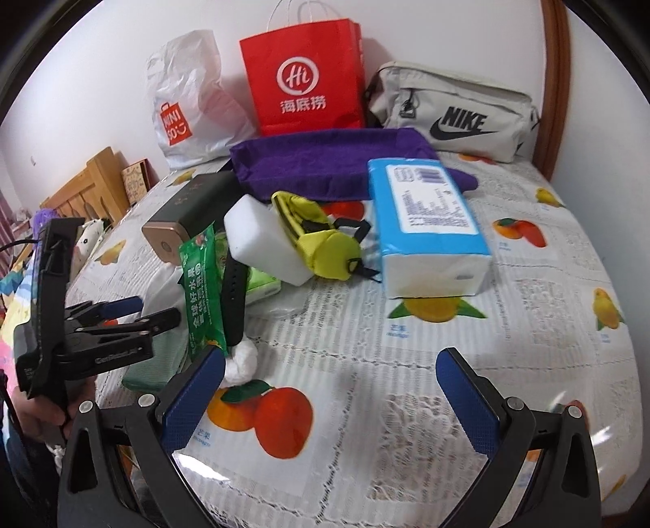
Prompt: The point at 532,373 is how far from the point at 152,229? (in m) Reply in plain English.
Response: The point at 532,373 lies at a distance from the point at 152,229 of about 0.399 m.

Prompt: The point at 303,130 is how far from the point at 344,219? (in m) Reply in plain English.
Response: The point at 303,130 lies at a distance from the point at 344,219 of about 0.332 m.

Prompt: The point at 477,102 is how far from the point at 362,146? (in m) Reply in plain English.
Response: The point at 477,102 lies at a distance from the point at 362,146 of about 0.252 m.

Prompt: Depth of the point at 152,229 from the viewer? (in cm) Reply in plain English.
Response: In this image, the depth of the point at 152,229 is roughly 23.0 cm.

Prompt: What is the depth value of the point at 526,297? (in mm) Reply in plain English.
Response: The camera is separated from the point at 526,297 by 187 mm.

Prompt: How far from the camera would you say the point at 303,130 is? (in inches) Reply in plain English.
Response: The range from the camera to the point at 303,130 is 18.1 in.

